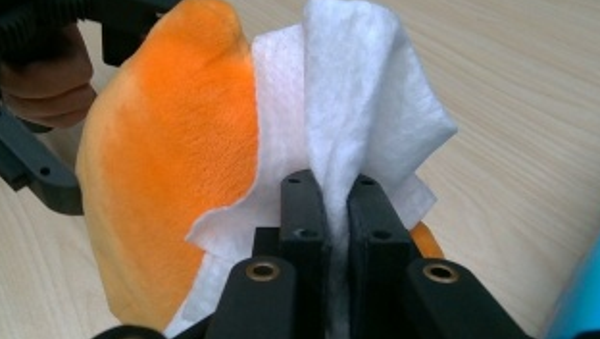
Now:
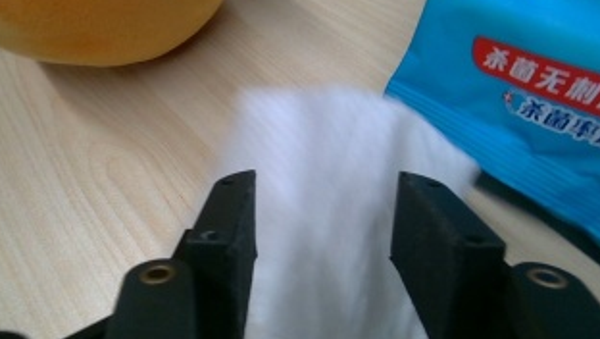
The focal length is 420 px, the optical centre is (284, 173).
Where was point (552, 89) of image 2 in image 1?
out of view
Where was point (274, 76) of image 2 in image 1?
out of view
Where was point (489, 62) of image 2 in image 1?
out of view
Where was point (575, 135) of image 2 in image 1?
out of view
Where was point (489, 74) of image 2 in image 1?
out of view
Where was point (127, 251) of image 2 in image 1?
out of view
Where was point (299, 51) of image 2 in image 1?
hidden
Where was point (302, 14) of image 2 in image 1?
hidden
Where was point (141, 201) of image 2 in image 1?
out of view
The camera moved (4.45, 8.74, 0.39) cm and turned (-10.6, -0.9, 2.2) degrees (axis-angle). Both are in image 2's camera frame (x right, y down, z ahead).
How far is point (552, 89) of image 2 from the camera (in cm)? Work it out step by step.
In image 1: out of view, so can't triangulate
Depth ≈ 11.4 cm
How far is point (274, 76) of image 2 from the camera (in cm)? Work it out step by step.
In image 1: out of view, so can't triangulate
Depth ≈ 19.1 cm
